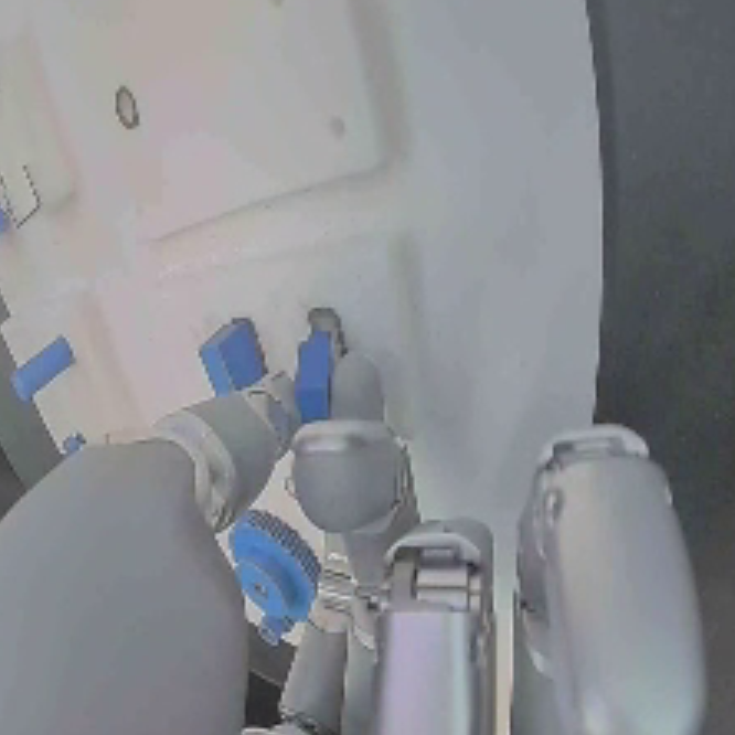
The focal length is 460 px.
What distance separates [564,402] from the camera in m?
0.118

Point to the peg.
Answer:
(316,369)

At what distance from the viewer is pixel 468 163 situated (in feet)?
0.348

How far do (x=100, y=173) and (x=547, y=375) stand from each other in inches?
7.00

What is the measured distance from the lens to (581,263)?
103 mm

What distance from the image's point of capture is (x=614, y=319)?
10.8 cm

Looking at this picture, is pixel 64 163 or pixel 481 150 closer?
pixel 481 150

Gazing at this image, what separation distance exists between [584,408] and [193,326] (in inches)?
5.46

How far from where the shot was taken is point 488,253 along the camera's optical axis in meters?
0.113

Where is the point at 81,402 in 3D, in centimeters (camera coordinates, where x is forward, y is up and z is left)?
(24.8, -1.2, 18.2)

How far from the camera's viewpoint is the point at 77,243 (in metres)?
0.194

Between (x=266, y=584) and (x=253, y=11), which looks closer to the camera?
(x=253, y=11)

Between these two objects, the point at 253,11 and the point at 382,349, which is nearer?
the point at 253,11

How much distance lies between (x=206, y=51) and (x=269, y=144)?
0.029m

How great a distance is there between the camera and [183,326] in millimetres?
174

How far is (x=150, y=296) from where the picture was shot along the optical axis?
0.599 feet

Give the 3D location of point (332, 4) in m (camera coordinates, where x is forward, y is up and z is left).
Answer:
(0.096, 0.068, 0.005)
